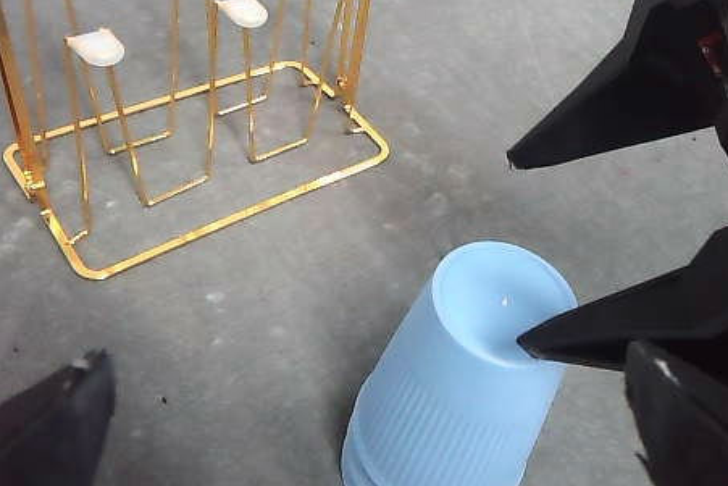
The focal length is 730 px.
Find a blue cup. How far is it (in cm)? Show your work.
Location: (451, 407)
Endpoints: (377, 365), (539, 429)
Size in the image = sqrt((539 - 377)**2 + (429 - 365)**2) = 174 px
Real size ~ 7.2 cm
Depth = focal length * real size / size in the image = 730 * 7.2 / 174 = 30.2 cm
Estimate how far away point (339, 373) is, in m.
0.405
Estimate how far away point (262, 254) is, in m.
0.453
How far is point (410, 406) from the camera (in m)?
0.296
